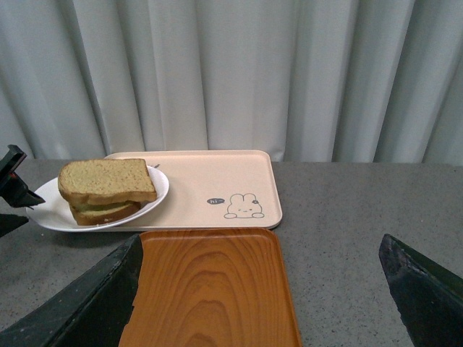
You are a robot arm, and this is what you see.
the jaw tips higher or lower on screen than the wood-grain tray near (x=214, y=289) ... higher
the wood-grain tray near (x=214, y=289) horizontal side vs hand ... left
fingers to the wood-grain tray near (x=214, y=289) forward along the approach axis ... 6.6 inches
